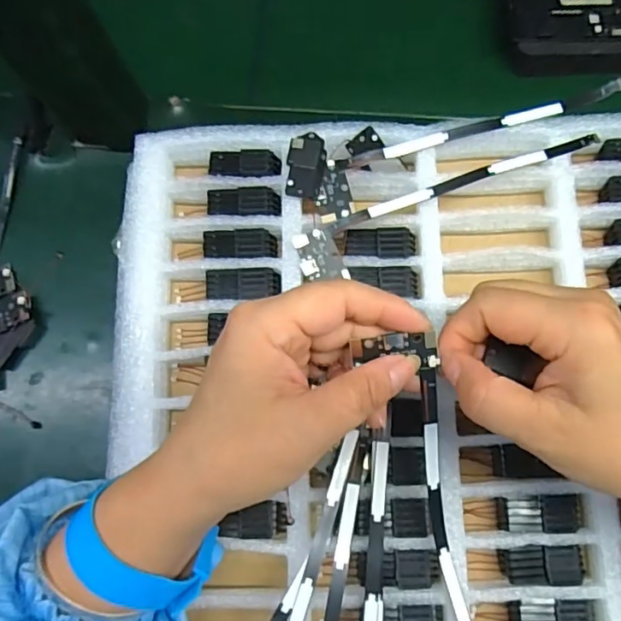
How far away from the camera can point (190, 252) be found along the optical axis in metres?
0.334

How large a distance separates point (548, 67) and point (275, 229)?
0.779 ft

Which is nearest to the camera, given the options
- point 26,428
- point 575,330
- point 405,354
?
point 575,330

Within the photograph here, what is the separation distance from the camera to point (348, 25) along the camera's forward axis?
1.443 feet

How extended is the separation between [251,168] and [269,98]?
0.410 feet

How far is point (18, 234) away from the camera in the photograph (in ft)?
1.263

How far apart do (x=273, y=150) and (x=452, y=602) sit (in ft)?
0.855

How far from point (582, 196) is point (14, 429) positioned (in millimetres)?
383

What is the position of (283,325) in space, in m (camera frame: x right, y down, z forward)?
(-0.010, 0.006, 0.199)

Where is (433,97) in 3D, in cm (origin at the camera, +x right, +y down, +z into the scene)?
(10.1, -17.5, 44.3)

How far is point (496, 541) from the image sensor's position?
0.880ft

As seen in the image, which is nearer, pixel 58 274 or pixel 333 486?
pixel 333 486

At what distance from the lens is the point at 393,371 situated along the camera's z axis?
21.6cm

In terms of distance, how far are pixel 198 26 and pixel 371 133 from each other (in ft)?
0.637

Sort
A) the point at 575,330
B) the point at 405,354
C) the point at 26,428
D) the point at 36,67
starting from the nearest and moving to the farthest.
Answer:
1. the point at 575,330
2. the point at 405,354
3. the point at 36,67
4. the point at 26,428

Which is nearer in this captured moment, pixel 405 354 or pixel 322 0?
pixel 405 354

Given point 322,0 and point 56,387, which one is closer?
point 56,387

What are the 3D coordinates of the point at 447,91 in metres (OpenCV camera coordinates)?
(0.113, -0.179, 0.441)

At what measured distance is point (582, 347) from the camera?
18.6 cm

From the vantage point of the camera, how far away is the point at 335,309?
0.207m

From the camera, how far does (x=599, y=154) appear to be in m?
0.316

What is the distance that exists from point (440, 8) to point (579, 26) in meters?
0.120

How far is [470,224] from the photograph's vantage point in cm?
31.0
